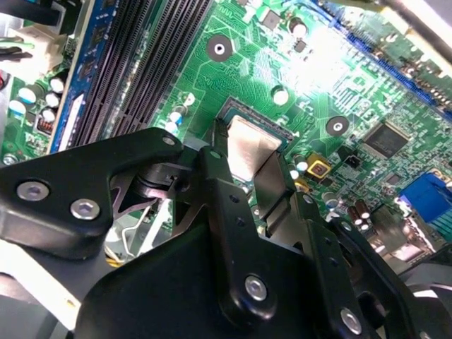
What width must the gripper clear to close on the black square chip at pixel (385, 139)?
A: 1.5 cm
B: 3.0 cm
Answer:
A
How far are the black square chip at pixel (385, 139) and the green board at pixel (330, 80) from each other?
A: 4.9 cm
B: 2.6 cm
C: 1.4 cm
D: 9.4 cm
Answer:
A
